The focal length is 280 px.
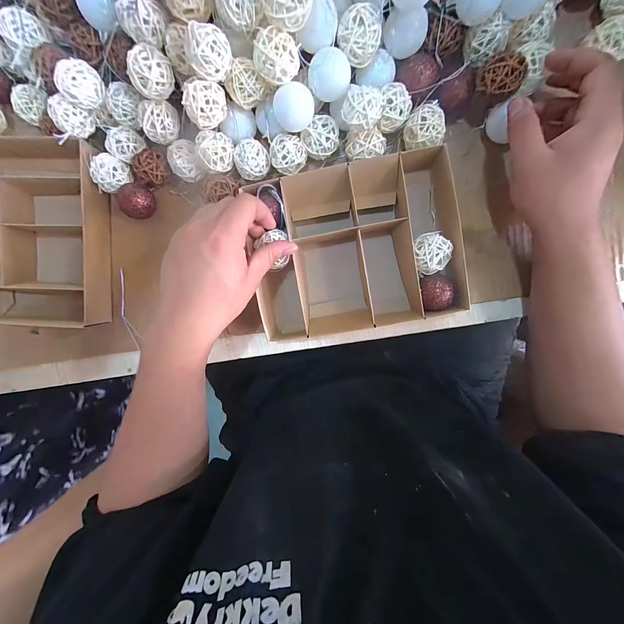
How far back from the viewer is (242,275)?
9.50 inches

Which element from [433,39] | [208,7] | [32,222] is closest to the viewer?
[208,7]

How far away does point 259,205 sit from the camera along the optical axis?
25.2 centimetres

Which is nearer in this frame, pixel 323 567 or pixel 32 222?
pixel 323 567

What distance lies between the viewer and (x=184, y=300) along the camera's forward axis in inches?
9.05

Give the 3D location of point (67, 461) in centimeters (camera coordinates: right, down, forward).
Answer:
(-48.0, 29.3, 55.5)

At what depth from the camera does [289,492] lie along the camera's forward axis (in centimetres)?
24.5

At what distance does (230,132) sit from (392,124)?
164mm

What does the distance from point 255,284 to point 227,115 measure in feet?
0.57

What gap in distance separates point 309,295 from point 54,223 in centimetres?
35.3

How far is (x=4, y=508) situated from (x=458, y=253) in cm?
76.6

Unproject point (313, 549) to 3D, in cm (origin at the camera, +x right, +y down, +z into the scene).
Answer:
(0.1, 16.3, 19.5)

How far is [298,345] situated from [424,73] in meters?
0.31

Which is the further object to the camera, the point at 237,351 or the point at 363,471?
the point at 237,351

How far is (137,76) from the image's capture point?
25.2 centimetres

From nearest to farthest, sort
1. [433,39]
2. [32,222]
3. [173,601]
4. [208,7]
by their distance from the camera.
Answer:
[173,601] → [208,7] → [433,39] → [32,222]

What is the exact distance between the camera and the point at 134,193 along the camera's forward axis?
308 millimetres

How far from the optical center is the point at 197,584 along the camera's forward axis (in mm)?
175

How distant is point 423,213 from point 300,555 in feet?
1.07

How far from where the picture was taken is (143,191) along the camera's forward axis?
314 mm

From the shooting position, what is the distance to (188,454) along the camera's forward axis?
287 mm

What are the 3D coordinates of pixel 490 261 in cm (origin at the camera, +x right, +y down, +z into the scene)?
(20.1, -5.6, 31.9)
